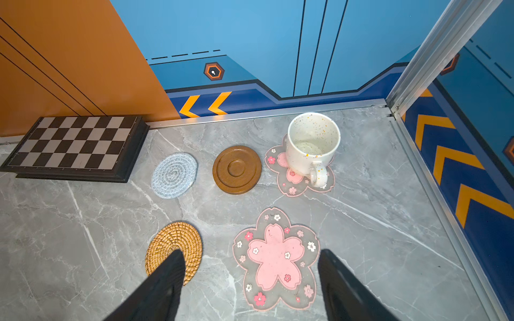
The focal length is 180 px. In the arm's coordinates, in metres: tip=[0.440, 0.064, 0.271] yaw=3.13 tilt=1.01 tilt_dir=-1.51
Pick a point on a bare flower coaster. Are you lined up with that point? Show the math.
Bare flower coaster: at (275, 258)
Spot straight below the gripper: (268, 269)
Offset right in the picture ~ 0.012 m
Offset up in the picture ~ 0.015 m
Picture right, in the arm's axes = (cos(yaw), sin(yaw)) = (cos(3.13), sin(3.13)) = (-1.000, 0.012)
Picture up, in the arm's axes = (-sin(yaw), cos(yaw)) = (-0.012, -1.000)
Move = offset right * picture right + offset up * picture up = 0.012 * (-1.000, 0.012) + 0.015 * (-0.012, -1.000) = (-0.012, -0.015) m
Goal = tip + move = (0.440, 0.064) + (-0.012, -0.015) = (0.428, 0.049) m
Distance to move = sqrt((-0.012)**2 + (-0.015)**2) = 0.019 m
Lined up (within 0.02 m)? 0.019 < 0.02, so yes
